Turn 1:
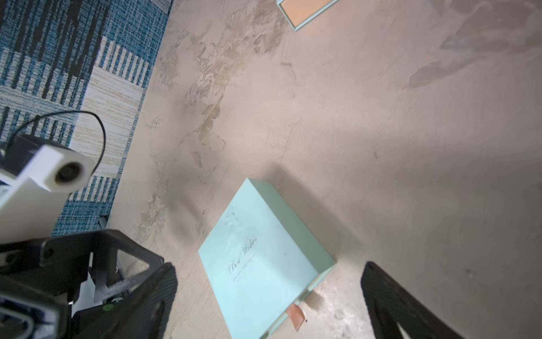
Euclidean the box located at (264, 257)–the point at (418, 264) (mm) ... 103
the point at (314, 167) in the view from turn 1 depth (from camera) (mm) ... 176
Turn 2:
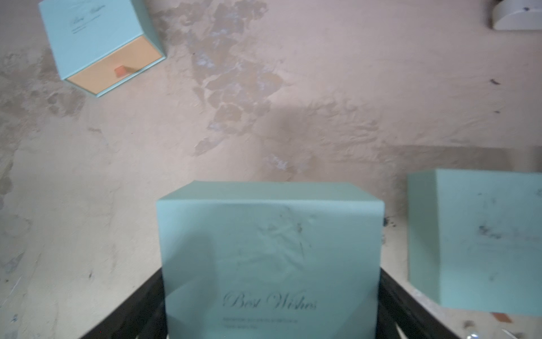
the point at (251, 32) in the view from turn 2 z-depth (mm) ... 214
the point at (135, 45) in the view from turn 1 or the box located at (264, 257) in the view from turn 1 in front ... box located at (264, 257) in the view from turn 1
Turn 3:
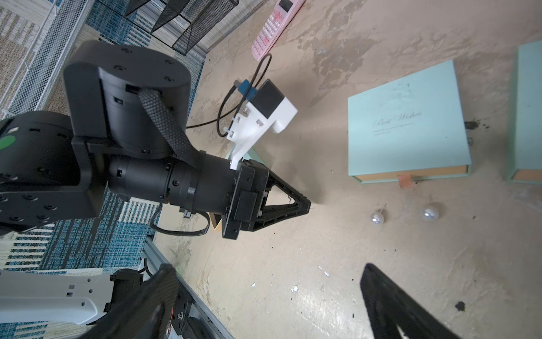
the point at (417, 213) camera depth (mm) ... 188
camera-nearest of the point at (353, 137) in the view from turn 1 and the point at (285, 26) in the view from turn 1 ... point at (353, 137) in the view from turn 1
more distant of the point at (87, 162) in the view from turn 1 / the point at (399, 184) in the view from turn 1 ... point at (87, 162) in the view from turn 1
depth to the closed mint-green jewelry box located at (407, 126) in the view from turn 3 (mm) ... 182
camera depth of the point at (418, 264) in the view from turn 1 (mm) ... 121
